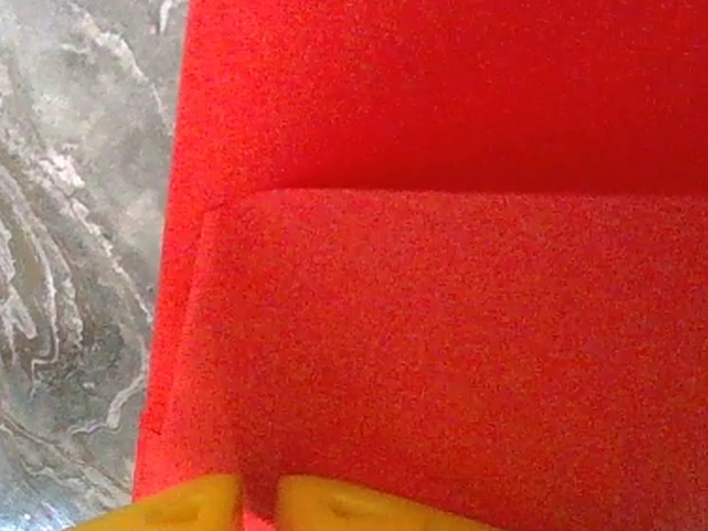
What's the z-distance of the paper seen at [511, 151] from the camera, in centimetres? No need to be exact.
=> Approximately 6 cm
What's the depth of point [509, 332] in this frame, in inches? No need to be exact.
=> Approximately 3 in
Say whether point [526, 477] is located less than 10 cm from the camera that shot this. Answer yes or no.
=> Yes
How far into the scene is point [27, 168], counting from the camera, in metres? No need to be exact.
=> Approximately 0.09 m
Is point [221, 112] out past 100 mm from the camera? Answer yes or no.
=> No
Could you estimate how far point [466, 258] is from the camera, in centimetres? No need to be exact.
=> Approximately 7 cm
